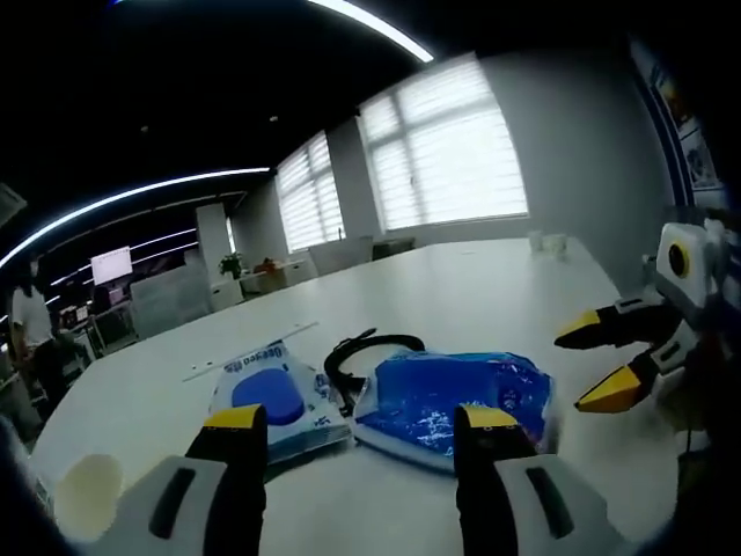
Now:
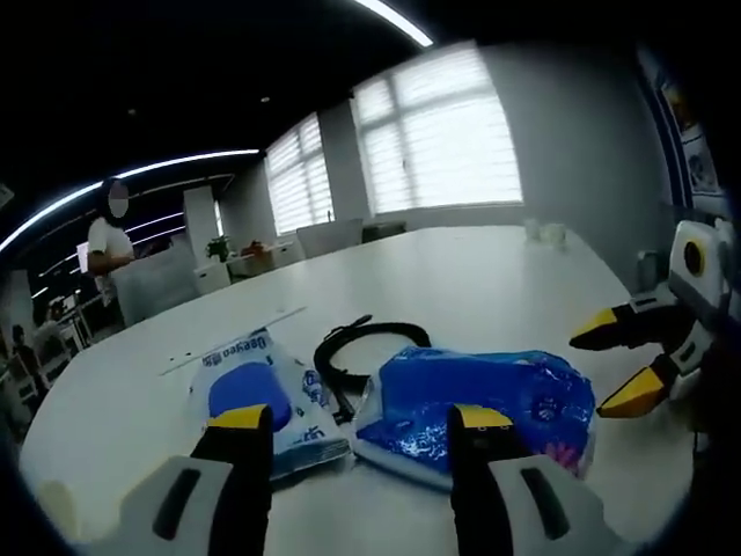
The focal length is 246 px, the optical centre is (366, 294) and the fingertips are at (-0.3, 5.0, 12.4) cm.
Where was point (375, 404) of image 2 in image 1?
[372, 398]
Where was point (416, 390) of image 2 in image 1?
[406, 386]
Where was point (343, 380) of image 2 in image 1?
[349, 382]
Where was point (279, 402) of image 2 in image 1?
[294, 400]
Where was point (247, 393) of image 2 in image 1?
[265, 393]
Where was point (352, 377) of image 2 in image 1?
[356, 379]
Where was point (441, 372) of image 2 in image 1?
[426, 370]
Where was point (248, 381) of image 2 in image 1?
[266, 384]
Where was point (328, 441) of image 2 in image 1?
[333, 426]
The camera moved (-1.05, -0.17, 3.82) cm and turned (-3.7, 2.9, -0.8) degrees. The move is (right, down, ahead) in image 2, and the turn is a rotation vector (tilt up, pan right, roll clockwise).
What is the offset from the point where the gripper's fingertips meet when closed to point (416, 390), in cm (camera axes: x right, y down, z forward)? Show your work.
Same point in image 1: (406, 386)
Lens distortion: small
Without the rotation = (406, 386) rotated by (3.7, -2.9, 0.8) degrees = (391, 368)
Disparity in x = 391 - 416 = -25 px
Pixels from centre = 391 - 366 = 25 px
Depth = (focal length * move right - pixels from centre * move ahead) / disparity = (246 * (-1.05) - 25 * 3.82) / (-25) = (-258.3 - 95.5) / (-25) = -353.8 / (-25) = 14.2 cm
Right of the camera ~ 3.1 cm
Down from the camera ~ 6.0 cm
Offset = (right, down, depth) - fingertips = (3.1, 6.0, 14.2) - (-0.3, 5.0, 12.4) = (3.4, 1.0, 1.8) cm
Between the fingers? no
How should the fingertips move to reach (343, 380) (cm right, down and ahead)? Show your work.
Same point in image 1: (349, 382)
Lens distortion: small
Without the rotation = (349, 382) rotated by (3.7, -2.9, 0.8) degrees = (336, 365)
Disparity in y = 365 - 380 = -15 px
Pixels from centre = 365 - 294 = 71 px
Depth = (focal length * move down - pixels from centre * move ahead) / disparity = (246 * (-0.17) - 71 * 3.82) / (-15) = (-41.82 - 271.22) / (-15) = -313.04 / (-15) = 20.9 cm
Right of the camera ~ -2.1 cm
Down from the camera ~ 7.6 cm
Offset = (right, down, depth) - fingertips = (-2.1, 7.6, 20.9) - (-0.3, 5.0, 12.4) = (-1.8, 2.6, 8.5) cm
Between the fingers? no
